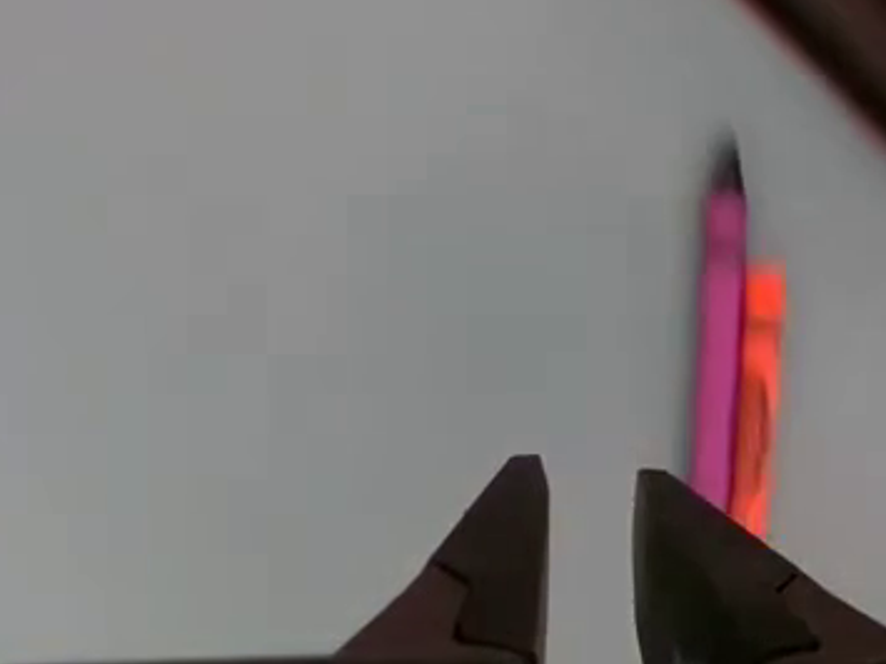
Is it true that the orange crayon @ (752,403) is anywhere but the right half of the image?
No

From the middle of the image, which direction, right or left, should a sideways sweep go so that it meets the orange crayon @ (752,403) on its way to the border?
Right

